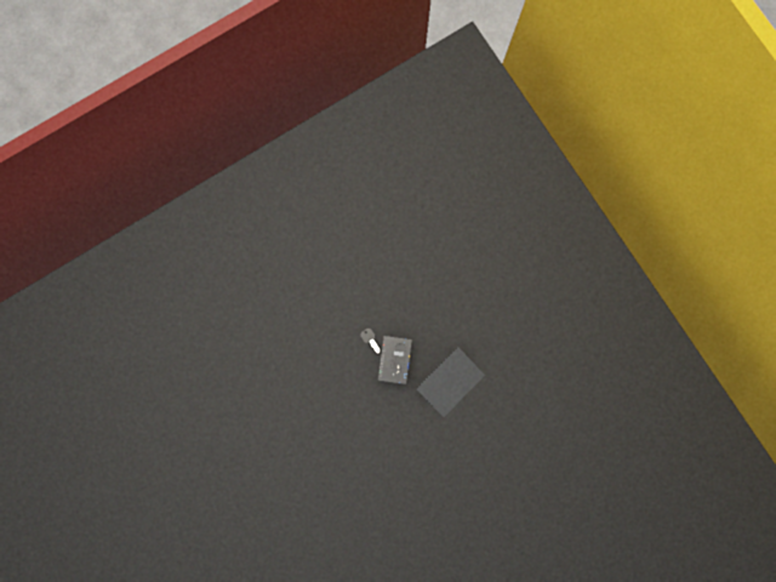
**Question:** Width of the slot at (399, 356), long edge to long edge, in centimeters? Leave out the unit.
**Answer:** 1.7

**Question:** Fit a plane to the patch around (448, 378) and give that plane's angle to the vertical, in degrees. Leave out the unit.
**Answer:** 71

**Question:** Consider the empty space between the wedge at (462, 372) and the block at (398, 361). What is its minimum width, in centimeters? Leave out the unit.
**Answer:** 1.6

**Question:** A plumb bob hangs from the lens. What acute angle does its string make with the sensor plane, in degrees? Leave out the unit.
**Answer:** 83

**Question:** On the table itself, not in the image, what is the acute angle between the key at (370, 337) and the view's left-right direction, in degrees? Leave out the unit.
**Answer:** 58

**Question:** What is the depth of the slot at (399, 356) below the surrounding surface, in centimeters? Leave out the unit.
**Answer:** 0.6

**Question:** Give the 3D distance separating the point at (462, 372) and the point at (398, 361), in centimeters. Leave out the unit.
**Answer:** 9.6

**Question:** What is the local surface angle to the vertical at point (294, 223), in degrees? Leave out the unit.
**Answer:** 90

